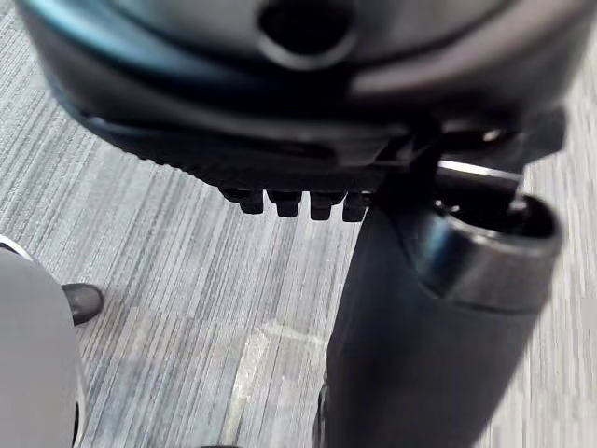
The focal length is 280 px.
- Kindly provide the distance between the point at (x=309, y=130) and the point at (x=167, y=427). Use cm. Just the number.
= 60.0
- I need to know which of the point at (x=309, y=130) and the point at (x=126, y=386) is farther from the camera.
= point at (x=126, y=386)
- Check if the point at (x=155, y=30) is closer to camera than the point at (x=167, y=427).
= yes
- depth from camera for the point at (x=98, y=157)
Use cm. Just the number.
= 51.0
